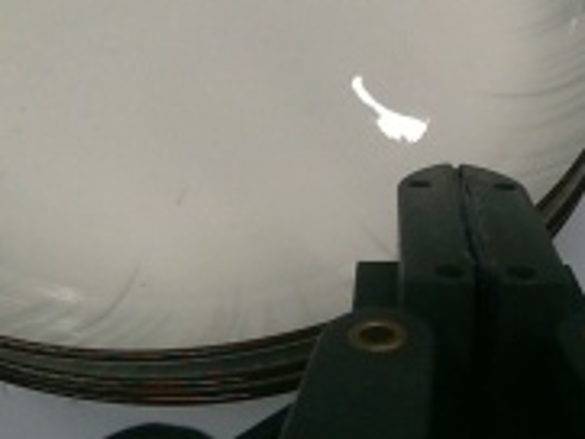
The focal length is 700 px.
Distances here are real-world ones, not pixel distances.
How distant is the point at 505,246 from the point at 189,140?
0.330ft

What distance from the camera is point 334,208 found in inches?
6.06

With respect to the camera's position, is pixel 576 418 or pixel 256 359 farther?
pixel 256 359

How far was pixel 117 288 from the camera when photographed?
0.149 meters

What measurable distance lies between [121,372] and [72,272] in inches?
2.10

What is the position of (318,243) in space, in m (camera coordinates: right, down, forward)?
(0.006, 0.005, 0.150)

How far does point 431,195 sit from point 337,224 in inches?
2.03

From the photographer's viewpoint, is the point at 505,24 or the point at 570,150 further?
the point at 505,24

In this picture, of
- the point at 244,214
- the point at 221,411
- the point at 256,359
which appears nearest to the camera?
the point at 256,359

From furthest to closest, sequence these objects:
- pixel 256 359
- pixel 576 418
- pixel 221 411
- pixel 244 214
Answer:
pixel 244 214 > pixel 221 411 > pixel 256 359 > pixel 576 418

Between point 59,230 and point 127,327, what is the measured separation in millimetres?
28

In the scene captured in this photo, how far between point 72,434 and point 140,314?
0.084 feet

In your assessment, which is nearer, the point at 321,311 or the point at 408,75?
the point at 321,311

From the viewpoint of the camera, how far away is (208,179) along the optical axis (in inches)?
6.34

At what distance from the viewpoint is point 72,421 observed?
0.145 m

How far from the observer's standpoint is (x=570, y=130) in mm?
135

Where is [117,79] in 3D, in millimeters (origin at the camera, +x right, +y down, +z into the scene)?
(-41, -34, 177)

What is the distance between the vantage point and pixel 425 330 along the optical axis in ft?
0.234

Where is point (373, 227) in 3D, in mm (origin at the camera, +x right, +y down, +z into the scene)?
(18, 2, 150)

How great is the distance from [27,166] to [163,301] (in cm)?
4.6

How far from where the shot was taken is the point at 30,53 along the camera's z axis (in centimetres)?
18.0

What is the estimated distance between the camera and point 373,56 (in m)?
0.172

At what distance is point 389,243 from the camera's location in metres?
0.148
